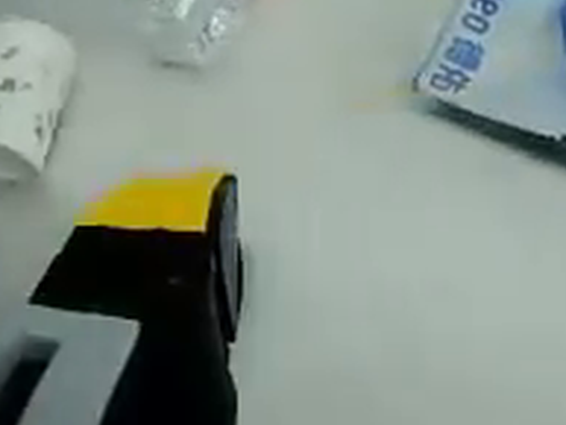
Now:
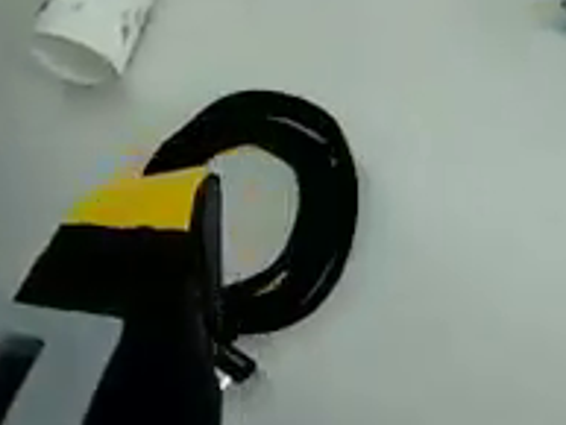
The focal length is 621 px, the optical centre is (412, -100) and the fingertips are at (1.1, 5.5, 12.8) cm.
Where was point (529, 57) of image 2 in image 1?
[390, 136]
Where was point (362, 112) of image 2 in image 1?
[249, 195]
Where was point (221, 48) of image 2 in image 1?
[125, 142]
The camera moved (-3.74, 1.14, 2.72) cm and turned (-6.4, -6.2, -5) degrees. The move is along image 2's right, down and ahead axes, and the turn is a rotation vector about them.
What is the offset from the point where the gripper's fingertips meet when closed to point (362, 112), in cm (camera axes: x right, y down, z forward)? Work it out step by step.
Match in image 1: (249, 195)
Lens distortion: too large to triangulate
Depth by eye ≈ 24.5 cm
Right of the camera ≈ -2.1 cm
Down from the camera ≈ 8.8 cm
Offset = (right, down, depth) - fingertips = (-2.1, 8.8, 24.5) - (1.1, 5.5, 12.8) = (-3.2, 3.3, 11.7) cm
Between the fingers? no
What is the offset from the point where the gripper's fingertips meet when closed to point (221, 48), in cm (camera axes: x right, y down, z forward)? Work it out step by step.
Match in image 1: (125, 142)
Lens distortion: too large to triangulate
Depth by eye ≈ 29.5 cm
Right of the camera ≈ -9.6 cm
Down from the camera ≈ 7.4 cm
Offset = (right, down, depth) - fingertips = (-9.6, 7.4, 29.5) - (1.1, 5.5, 12.8) = (-10.7, 1.9, 16.7) cm
Between the fingers? no
